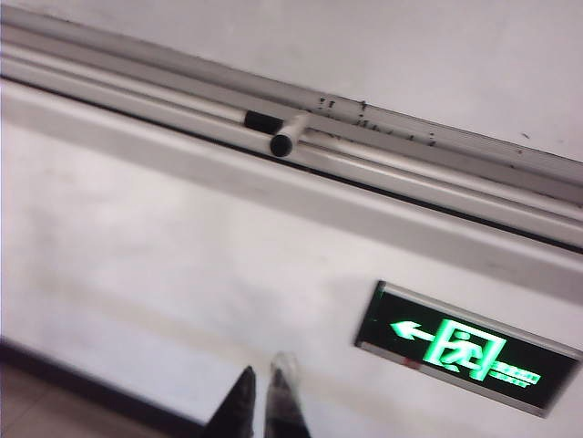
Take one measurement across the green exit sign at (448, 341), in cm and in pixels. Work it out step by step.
Actual size ≈ 37.4 cm
Endpoints: (367, 311), (564, 385)
Size in pixels = sqrt((564 - 367)^2 + (385 - 311)^2) = 210 px
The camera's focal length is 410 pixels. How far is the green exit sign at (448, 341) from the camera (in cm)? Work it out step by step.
Distance = focal length * actual size / size in pixels = 410 * 37.4 / 210 = 73.0 cm
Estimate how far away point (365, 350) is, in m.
0.83
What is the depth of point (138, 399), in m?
1.06
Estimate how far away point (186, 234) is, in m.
0.84
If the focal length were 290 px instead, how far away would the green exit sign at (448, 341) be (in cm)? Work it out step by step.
Distance = focal length * actual size / size in pixels = 290 * 37.4 / 210 = 51.6 cm
